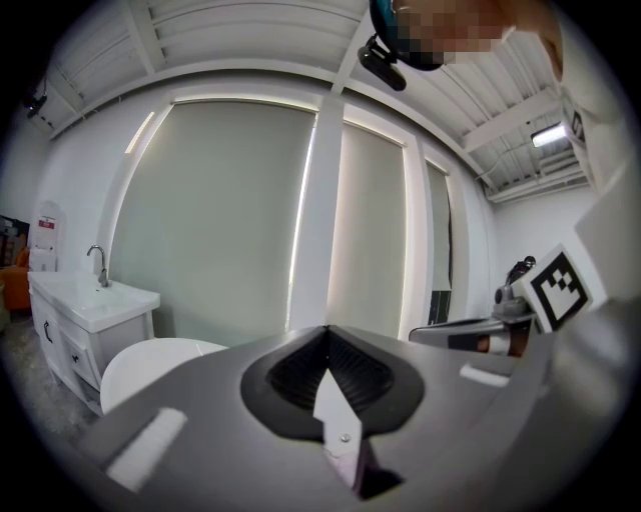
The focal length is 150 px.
> Which one's further back, the surface at <331, 217> or the surface at <393, 209>?
the surface at <393, 209>
> Which one's further back, the surface at <260, 179> or the surface at <400, 248>?
the surface at <400, 248>
> Which one's further back, the surface at <348, 165> or the surface at <301, 277>?
the surface at <348, 165>
